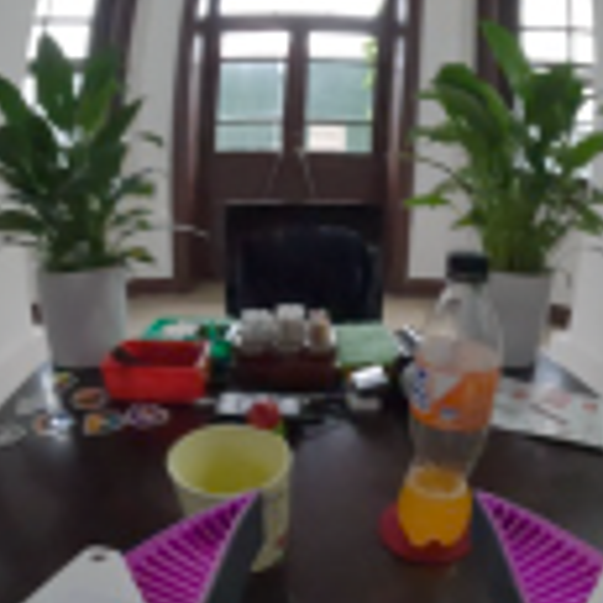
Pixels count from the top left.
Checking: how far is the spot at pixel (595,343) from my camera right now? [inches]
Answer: 46.8 in.
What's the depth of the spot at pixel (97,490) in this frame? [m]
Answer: 0.378 m.
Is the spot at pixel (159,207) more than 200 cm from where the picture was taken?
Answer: Yes.
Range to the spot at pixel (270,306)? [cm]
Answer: 110.7 cm.
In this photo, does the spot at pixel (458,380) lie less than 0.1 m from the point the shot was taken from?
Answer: No.
